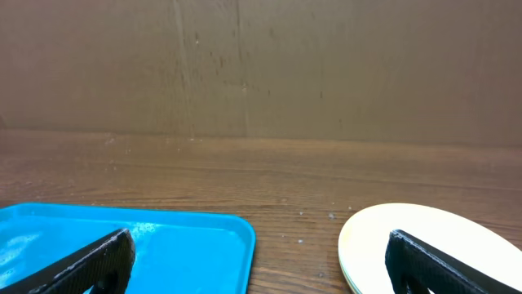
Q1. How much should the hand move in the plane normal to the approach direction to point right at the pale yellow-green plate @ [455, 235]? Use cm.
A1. right 23.3cm and down 15.5cm

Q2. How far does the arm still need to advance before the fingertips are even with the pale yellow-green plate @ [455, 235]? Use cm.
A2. approx. 17.0cm

